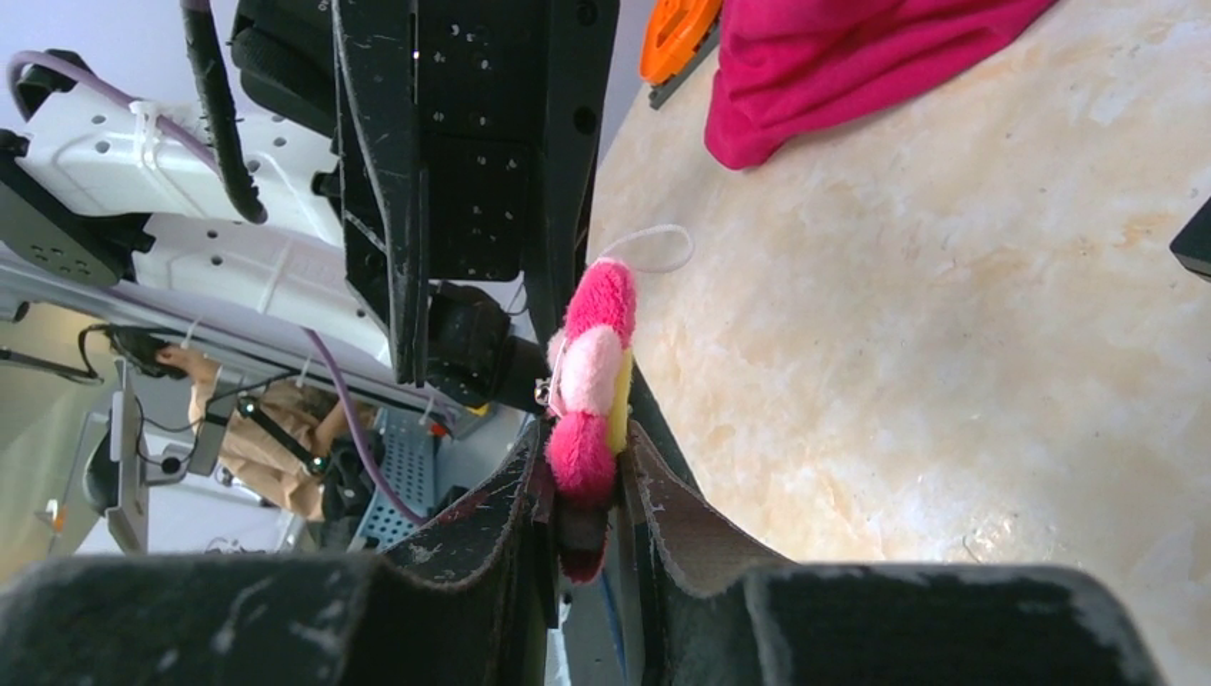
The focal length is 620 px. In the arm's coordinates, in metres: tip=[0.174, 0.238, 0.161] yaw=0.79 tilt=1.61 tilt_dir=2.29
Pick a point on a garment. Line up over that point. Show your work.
Garment: at (826, 60)
Where the gripper would land: (974, 577)
Gap right in the picture ~ 0.059 m (measured in the arm's xy plane; from this camera angle, the point appears left of the landing spot)
Gap up in the picture ~ 0.267 m
Picture right, in the arm's axes = (cos(yaw), sin(yaw)) = (cos(0.79), sin(0.79)) = (0.704, 0.710)
Picture up, in the arm's axes = (-sin(yaw), cos(yaw)) = (-0.710, 0.704)
Move = gap right * picture right + gap up * picture up = 0.059 * (0.704, 0.710) + 0.267 * (-0.710, 0.704) = (-0.148, 0.230) m
Goal = tip + move = (0.174, 0.238) + (-0.148, 0.230) = (0.026, 0.468) m
Distance to move = sqrt((-0.148)**2 + 0.230**2) = 0.274 m
Lined up already (within 0.02 m)? 0.274 >= 0.02, so no
